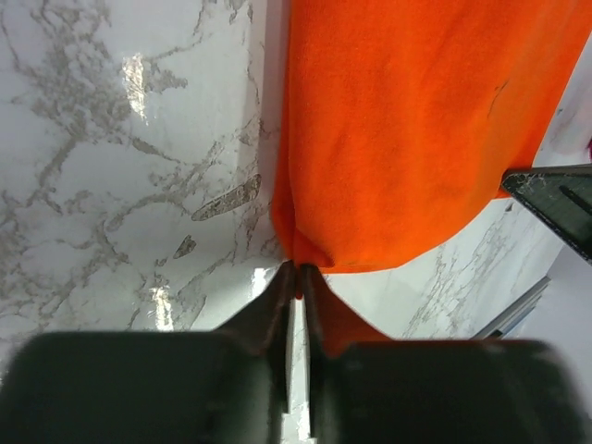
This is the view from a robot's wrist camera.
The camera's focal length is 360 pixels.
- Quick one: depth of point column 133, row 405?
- 30 millimeters or so.
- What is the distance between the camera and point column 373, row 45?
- It's 112 millimeters away.
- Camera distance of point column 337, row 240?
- Looks like 139 millimeters.
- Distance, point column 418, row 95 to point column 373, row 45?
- I'd say 32 millimeters.
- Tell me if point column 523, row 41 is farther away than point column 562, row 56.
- no
